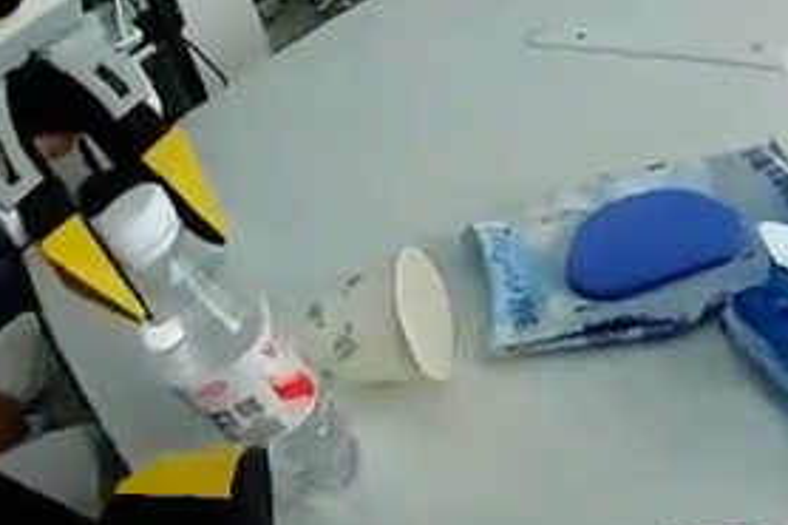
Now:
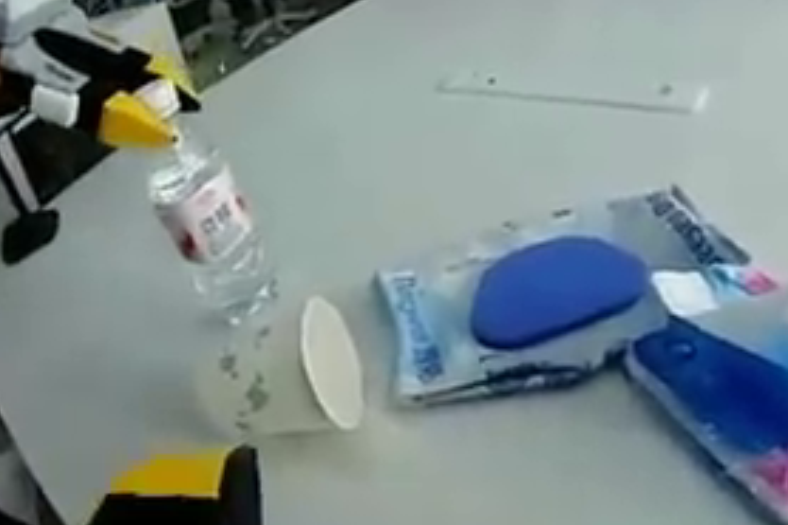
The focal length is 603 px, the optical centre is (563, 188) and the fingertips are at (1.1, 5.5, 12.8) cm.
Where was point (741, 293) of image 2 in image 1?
out of view
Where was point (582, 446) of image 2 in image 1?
[678, 400]
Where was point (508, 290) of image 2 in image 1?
[604, 241]
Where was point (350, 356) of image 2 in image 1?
[442, 305]
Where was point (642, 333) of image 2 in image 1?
[741, 286]
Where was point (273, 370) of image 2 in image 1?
[363, 319]
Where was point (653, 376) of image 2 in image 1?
[751, 330]
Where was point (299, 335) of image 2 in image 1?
[393, 284]
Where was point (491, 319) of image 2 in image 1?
[588, 269]
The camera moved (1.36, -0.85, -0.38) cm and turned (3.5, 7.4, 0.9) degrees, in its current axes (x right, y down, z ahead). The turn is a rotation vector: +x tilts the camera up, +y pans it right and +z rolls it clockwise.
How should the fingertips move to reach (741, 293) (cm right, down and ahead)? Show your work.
Same point in image 1: out of view, so can't triangulate
Depth by eye ≈ 29.8 cm
Right of the camera ≈ 9.2 cm
Down from the camera ≈ 5.4 cm
Offset = (right, down, depth) − fingertips = (9.2, 5.4, 29.8) − (1.1, 5.5, 12.8) = (8.1, -0.1, 17.0) cm
Between the fingers? no
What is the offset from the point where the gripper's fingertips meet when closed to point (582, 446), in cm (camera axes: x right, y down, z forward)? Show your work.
Same point in image 1: (678, 400)
Lens distortion: too large to triangulate
Depth by eye ≈ 29.8 cm
Right of the camera ≈ 1.0 cm
Down from the camera ≈ 13.7 cm
Offset = (right, down, depth) − fingertips = (1.0, 13.7, 29.8) − (1.1, 5.5, 12.8) = (-0.1, 8.2, 17.0) cm
Between the fingers? no
